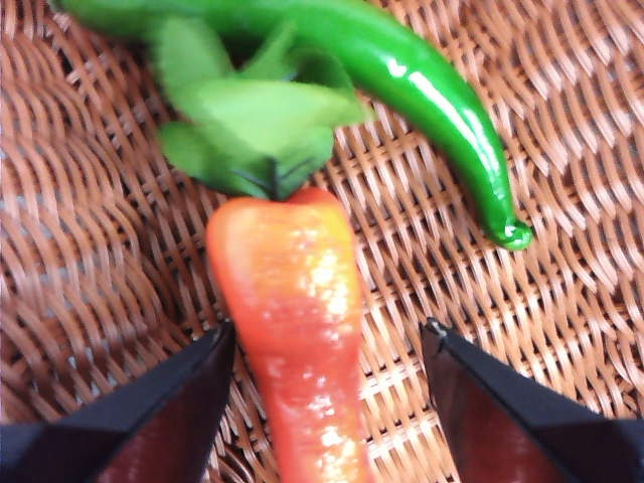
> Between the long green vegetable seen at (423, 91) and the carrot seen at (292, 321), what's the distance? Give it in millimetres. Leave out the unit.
77
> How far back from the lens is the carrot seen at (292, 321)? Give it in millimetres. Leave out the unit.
113
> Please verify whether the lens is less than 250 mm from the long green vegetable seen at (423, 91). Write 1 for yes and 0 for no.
1
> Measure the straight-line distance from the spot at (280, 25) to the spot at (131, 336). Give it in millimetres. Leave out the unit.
97
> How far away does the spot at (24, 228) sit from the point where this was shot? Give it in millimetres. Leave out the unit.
115
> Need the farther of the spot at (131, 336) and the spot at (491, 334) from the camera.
spot at (491, 334)
